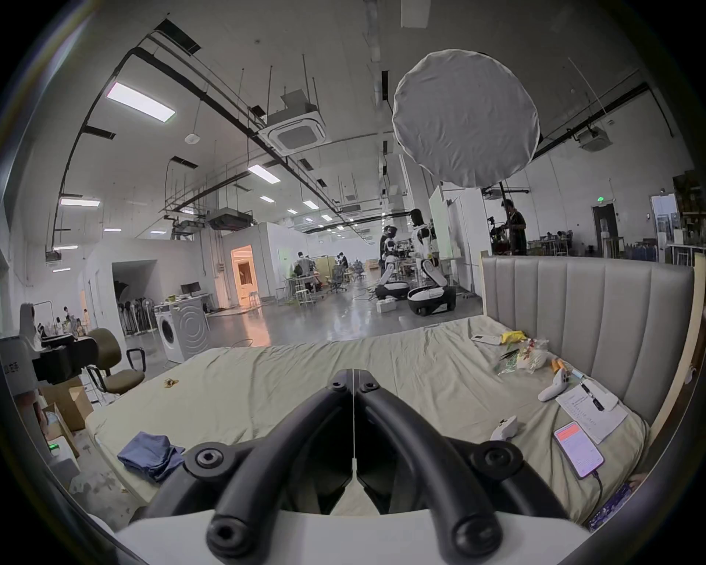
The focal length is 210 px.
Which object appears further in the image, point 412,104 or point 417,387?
point 412,104

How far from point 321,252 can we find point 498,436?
7.74 meters

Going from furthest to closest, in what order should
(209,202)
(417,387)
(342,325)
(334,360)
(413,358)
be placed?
(209,202) → (342,325) → (334,360) → (413,358) → (417,387)

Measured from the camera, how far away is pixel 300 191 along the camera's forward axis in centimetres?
768.8

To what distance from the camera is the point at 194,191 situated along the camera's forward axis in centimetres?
623.3

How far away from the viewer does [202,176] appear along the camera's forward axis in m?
5.71

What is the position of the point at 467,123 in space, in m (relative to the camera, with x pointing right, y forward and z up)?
(0.601, 0.775, 0.836)

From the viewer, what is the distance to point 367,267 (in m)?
7.60

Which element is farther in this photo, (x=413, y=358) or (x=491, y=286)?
(x=491, y=286)

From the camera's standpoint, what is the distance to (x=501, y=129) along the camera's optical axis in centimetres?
69.6

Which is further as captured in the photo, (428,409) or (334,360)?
(334,360)

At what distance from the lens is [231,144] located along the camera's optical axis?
4.67m

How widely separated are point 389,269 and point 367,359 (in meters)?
3.42

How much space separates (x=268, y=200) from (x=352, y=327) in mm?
7239

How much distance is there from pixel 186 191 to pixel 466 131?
30.862 feet

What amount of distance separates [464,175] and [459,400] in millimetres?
1193

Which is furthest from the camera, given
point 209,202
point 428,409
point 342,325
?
point 209,202

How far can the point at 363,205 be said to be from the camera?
319.97 inches

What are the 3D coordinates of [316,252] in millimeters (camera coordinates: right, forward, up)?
(-1401, 7762, 1142)

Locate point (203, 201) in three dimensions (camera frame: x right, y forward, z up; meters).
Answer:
(-5.966, 6.500, 3.250)

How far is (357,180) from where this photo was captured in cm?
816.0

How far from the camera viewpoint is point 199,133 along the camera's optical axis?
3667 mm

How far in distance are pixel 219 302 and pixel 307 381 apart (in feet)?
26.00
